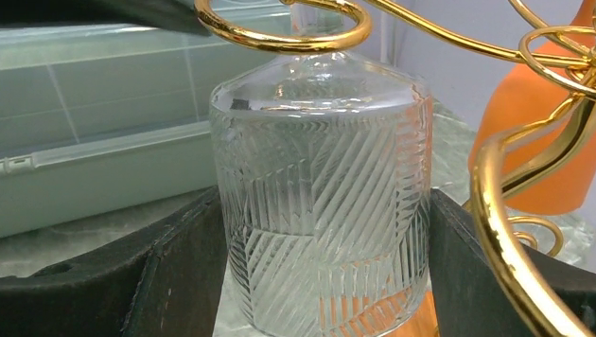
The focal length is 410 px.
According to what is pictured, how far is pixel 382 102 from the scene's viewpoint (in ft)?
0.328

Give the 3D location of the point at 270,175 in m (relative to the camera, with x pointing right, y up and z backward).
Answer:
(-0.007, -0.002, -0.106)

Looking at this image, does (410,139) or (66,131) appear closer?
(410,139)

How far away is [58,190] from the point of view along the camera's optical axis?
43.0 cm

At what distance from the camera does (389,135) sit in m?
0.102

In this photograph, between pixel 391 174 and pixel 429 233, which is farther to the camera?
pixel 429 233

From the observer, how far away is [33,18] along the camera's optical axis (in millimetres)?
131

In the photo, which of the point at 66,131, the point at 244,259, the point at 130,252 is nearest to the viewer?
the point at 130,252

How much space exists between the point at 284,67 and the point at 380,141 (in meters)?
0.032

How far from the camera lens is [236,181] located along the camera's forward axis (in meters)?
0.113

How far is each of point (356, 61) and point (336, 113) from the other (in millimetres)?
19

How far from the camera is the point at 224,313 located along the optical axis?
403 millimetres

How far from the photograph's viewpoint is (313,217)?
10.7cm

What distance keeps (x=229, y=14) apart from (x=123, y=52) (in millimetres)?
103

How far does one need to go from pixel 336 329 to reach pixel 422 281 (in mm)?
31

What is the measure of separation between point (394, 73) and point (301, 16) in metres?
0.029

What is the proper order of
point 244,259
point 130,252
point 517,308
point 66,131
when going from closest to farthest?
1. point 517,308
2. point 130,252
3. point 244,259
4. point 66,131

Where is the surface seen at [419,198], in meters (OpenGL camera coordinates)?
(0.035, -0.009, -0.115)

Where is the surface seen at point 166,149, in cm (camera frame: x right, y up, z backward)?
(-13.3, 2.0, -43.5)

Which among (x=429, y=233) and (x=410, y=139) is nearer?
(x=410, y=139)

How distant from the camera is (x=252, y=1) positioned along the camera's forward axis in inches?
16.81

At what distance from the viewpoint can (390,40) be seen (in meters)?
0.750

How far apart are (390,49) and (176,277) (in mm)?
737
